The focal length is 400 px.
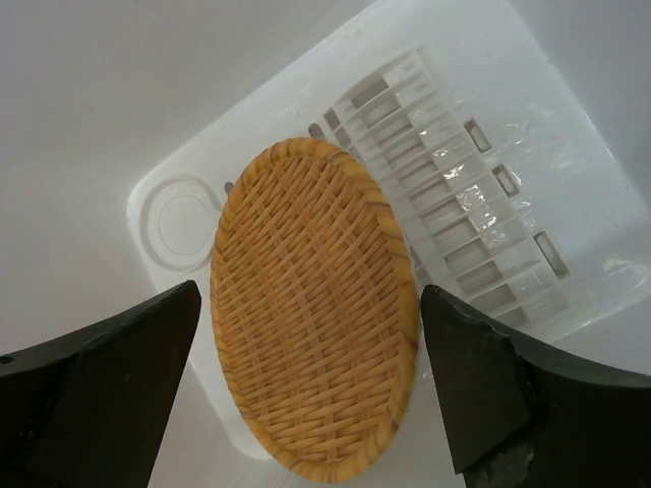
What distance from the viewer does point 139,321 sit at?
105mm

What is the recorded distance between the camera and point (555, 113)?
0.227m

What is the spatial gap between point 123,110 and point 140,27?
5.7 cm

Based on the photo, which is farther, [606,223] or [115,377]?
[606,223]

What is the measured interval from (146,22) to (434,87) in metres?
0.164

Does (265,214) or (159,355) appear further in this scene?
(265,214)

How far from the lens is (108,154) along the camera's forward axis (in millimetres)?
249

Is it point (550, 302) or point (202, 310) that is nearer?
point (550, 302)

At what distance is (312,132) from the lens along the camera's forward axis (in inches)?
10.50

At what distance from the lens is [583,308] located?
232 mm

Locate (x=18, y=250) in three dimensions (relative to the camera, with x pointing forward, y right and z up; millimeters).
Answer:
(226, -176, 0)

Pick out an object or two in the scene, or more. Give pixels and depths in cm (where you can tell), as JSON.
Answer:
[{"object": "white plastic bin", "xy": [489, 132], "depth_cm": 23.7}, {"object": "round woven tray", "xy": [310, 305]}]

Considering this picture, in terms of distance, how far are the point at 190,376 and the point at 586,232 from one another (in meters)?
0.279

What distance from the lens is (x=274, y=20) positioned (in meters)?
0.213

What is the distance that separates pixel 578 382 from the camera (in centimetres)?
6.3

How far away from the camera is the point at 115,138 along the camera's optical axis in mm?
239

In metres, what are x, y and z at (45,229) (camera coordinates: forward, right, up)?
(0.243, -0.173, 0.013)

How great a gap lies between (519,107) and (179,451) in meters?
0.302
